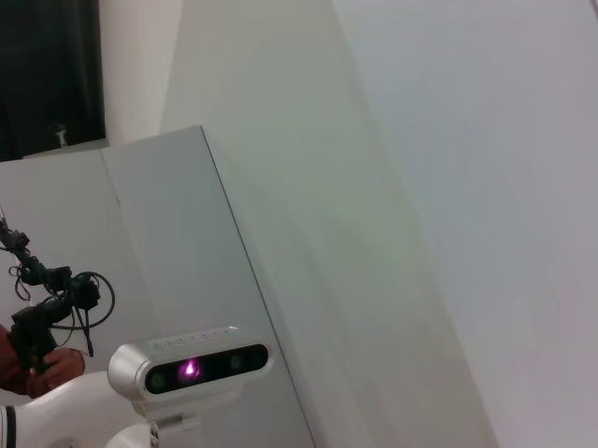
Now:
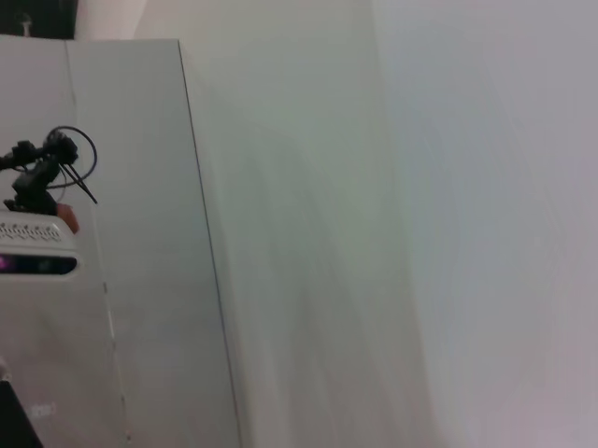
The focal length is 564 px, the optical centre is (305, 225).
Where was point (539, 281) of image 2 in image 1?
[561, 300]
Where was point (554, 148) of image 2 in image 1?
[543, 181]
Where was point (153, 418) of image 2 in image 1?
out of view
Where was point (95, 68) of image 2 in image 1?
[131, 168]
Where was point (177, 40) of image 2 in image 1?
[199, 126]
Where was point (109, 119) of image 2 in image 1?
[151, 210]
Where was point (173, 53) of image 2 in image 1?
[197, 139]
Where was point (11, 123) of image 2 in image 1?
[66, 233]
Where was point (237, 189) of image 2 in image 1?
[277, 252]
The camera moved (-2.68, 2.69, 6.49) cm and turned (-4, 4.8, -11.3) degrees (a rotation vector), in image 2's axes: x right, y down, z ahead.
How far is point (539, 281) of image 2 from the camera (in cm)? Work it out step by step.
Same point in image 1: (561, 300)
Lens distortion: small
With the camera's turn undone = (561, 300) rotated by (4, -4.8, 11.3) degrees = (489, 301)
Disparity in x = 489 − 539 = -50 px
Pixels from centre = 489 − 305 = 184 px
Depth = (focal length × move right − pixels from centre × move ahead) / disparity = (564 × (-2.68) − 184 × 6.49) / (-50) = (-1511.52 − 1194.16) / (-50) = -2705.68 / (-50) = 54.1 cm
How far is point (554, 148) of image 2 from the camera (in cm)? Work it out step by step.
Same point in image 1: (543, 181)
Lens distortion: small
With the camera's turn undone = (543, 181) rotated by (4, -4.8, 11.3) degrees = (498, 185)
Disparity in x = 498 − 554 = -56 px
Pixels from centre = 498 − 305 = 193 px
Depth = (focal length × move right − pixels from centre × move ahead) / disparity = (564 × (-2.68) − 193 × 6.49) / (-56) = (-1511.52 − 1252.57) / (-56) = -2764.09 / (-56) = 49.4 cm
